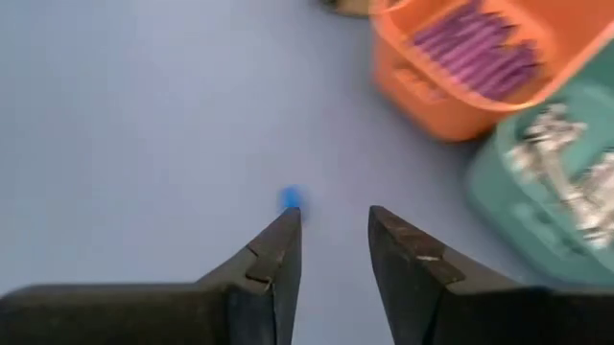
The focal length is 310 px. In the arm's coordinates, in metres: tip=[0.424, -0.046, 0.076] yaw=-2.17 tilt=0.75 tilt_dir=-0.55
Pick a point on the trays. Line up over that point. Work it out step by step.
Trays: pixel (547, 206)
Going straight down, the gripper lands at: (328, 254)
Offset right in the image ≈ 0.093 m
Offset up in the image ≈ 0.013 m
Image right, in the arm's axes = (cos(yaw), sin(yaw)) = (cos(-2.17), sin(-2.17)) = (-0.564, -0.826)
Image up, in the arm's axes = (-sin(yaw), cos(yaw)) = (0.826, -0.564)
Move = offset right * image right + offset up * image up = 0.093 * (-0.564, -0.826) + 0.013 * (0.826, -0.564) = (-0.042, -0.084) m
Goal = tip + move = (0.424, -0.046) + (-0.042, -0.084) = (0.382, -0.130) m
Length of the move = sqrt((-0.042)^2 + (-0.084)^2) = 0.094 m
Lined up already (within 0.02 m)? 0.094 >= 0.02, so no
